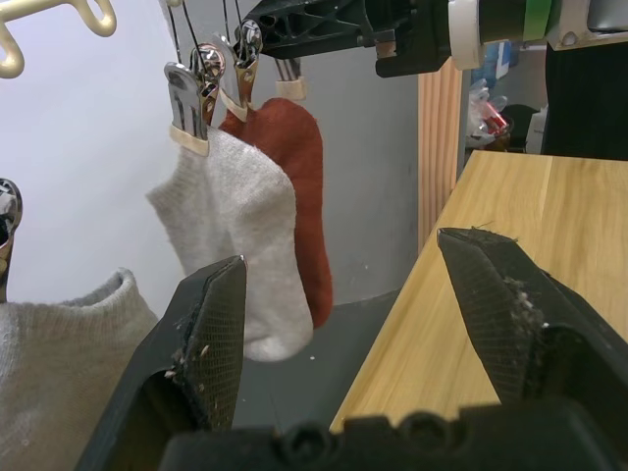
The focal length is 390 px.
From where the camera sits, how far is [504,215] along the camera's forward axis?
16.36 inches

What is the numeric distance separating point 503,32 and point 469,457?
0.166m

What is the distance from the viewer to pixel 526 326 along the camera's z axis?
6.5 centimetres

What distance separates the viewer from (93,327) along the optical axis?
13.9 cm

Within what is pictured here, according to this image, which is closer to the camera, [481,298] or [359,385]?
[481,298]

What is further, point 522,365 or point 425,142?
point 425,142

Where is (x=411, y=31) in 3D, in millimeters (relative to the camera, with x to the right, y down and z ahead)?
(39, -84, 157)

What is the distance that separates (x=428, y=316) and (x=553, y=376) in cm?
27.3

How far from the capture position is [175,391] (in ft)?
0.208

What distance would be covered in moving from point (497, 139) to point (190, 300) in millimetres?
1317

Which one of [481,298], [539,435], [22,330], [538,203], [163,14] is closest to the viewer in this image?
[539,435]

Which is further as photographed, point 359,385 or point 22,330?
point 359,385

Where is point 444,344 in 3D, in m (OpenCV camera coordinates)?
(0.101, 0.085, 0.307)

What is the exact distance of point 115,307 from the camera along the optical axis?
5.73 inches

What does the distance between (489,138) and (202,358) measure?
1285 mm

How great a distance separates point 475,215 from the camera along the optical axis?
16.59 inches

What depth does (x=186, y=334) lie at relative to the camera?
2.65 inches

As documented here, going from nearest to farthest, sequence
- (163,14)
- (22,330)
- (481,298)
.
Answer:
1. (481,298)
2. (22,330)
3. (163,14)

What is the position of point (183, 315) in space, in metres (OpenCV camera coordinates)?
(-0.025, 0.015, 0.072)

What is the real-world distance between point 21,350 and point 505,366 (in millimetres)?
134

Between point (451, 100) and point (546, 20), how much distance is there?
263 mm

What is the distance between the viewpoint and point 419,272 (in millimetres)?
368

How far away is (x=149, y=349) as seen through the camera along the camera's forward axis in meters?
0.066
